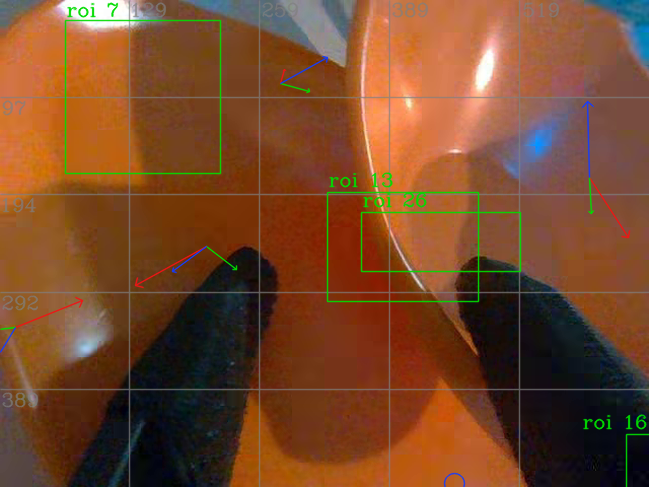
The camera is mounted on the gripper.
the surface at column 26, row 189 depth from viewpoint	8.6 centimetres.
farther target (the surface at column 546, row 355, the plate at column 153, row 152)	The plate at column 153, row 152.
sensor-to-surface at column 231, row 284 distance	7.9 centimetres.
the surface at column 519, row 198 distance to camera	17.8 centimetres.
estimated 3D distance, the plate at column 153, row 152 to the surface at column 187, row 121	1.6 centimetres.
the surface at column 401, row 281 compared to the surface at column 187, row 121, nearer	The surface at column 401, row 281.
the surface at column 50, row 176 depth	9.1 centimetres.
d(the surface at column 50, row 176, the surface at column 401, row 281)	8.2 centimetres.
